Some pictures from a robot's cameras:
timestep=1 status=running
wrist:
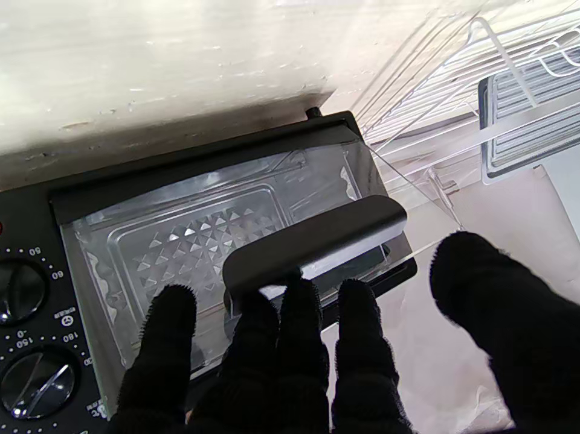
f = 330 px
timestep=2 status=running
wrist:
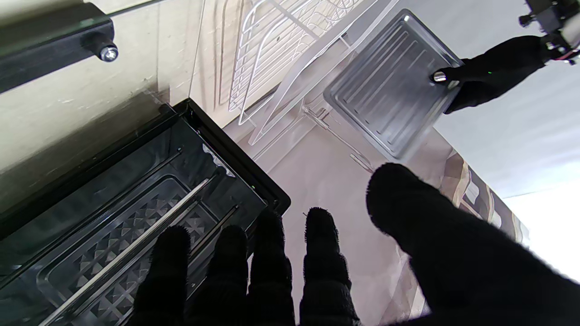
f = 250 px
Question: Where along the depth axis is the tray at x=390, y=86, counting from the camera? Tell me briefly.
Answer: It's roughly 15.9 inches from the lens.

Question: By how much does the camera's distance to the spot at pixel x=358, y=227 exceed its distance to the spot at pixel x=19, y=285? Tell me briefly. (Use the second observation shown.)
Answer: By about 15.7 inches.

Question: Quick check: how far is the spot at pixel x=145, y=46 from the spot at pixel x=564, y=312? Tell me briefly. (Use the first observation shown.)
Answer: It comes to 7.5 inches.

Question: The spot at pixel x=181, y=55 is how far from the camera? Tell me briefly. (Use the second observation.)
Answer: About 10.0 inches from the camera.

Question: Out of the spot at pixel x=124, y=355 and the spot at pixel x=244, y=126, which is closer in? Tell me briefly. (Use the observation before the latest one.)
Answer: The spot at pixel x=124, y=355, it seems.

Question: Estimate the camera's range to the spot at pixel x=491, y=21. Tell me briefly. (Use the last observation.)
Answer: Approximately 29.2 inches.

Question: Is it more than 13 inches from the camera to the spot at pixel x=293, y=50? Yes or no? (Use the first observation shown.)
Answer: No.

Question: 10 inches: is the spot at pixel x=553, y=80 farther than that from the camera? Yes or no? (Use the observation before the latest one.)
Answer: Yes.

